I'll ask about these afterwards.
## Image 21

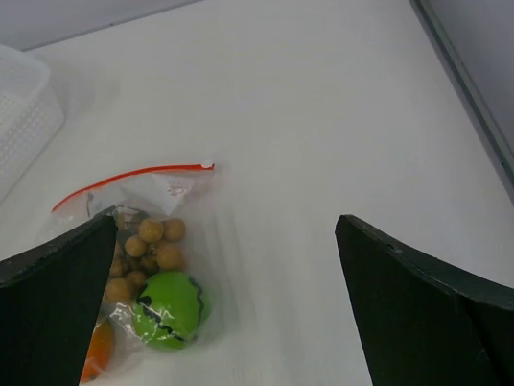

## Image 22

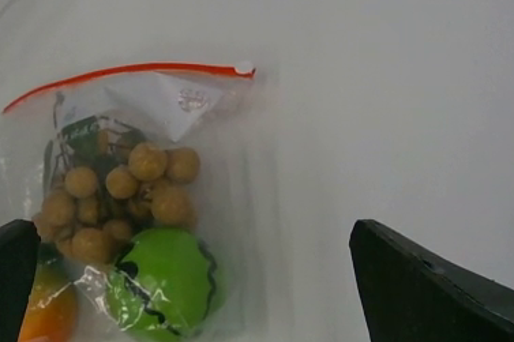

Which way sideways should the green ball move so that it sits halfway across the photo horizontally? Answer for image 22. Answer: right
